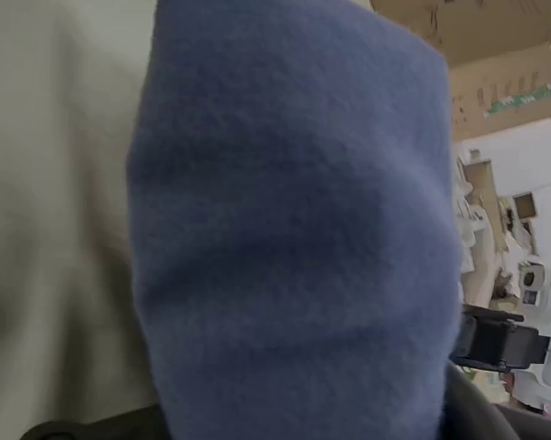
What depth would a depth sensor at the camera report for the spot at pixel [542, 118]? 93.4 cm
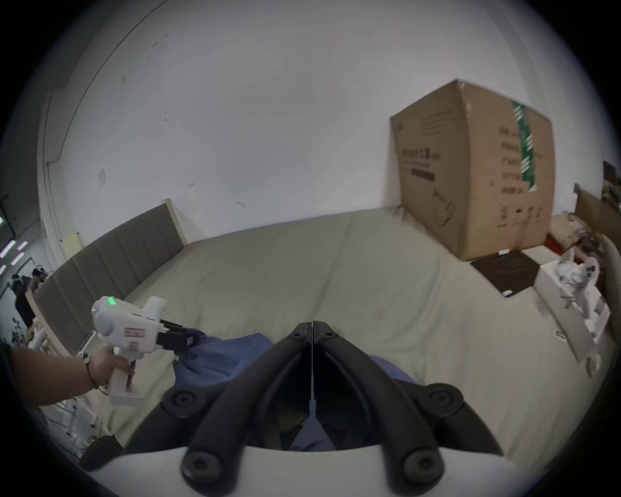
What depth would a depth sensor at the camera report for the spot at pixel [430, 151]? 48.0 cm
